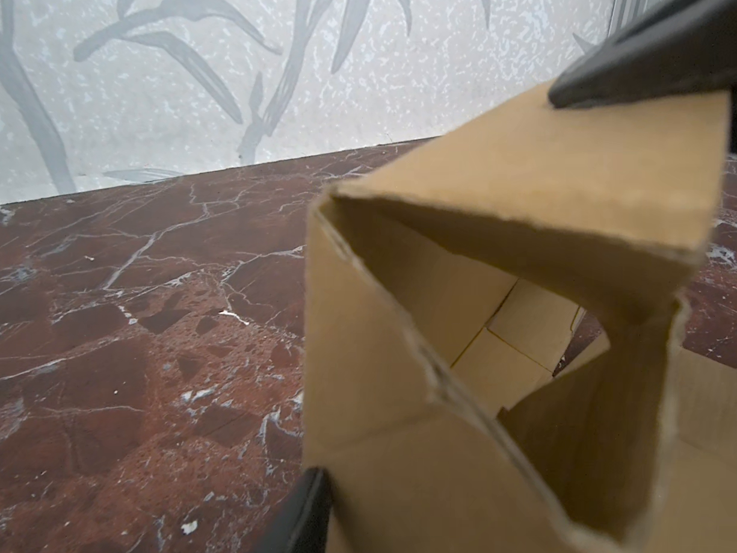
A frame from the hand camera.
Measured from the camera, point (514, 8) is 56.4 centimetres away.
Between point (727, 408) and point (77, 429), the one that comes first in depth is point (727, 408).
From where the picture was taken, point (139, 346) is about 28.1 centimetres away.
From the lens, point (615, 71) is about 6.5 centimetres away.
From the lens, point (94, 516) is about 19.7 centimetres away.
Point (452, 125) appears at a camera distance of 62.2 centimetres.
